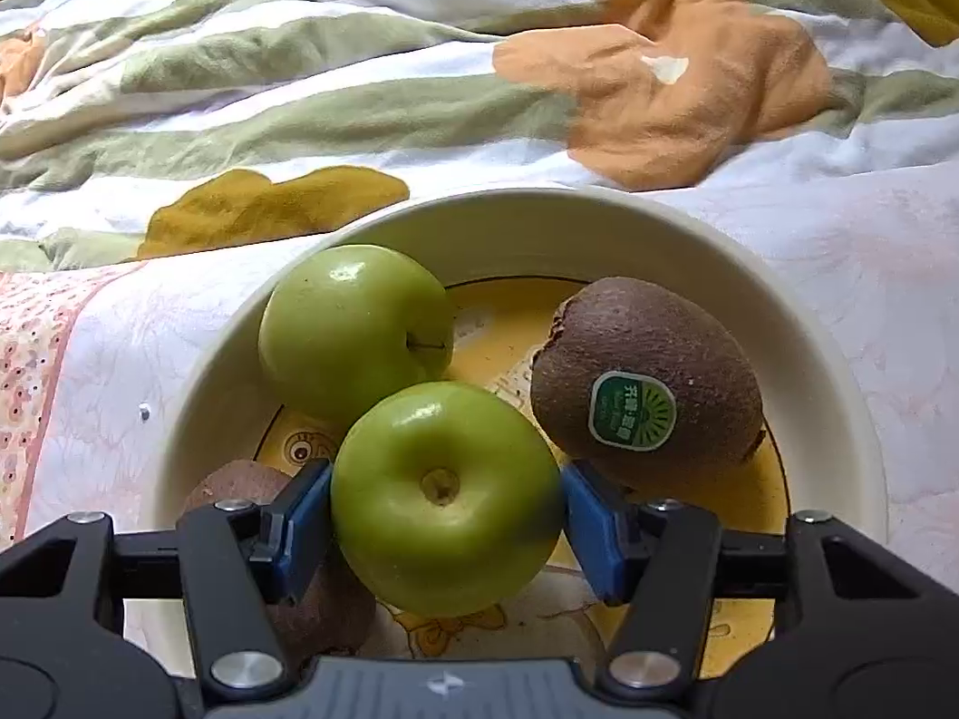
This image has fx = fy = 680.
I'd like to know the width of the sticker. Answer in millimetres. Format: JSON
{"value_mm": 21}
What depth would a depth sensor at the camera report for the cream bowl? Answer in millimetres. Format: JSON
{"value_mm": 158}
Distance of the sticker from the lens? Answer in millimetres. Format: JSON
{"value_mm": 152}
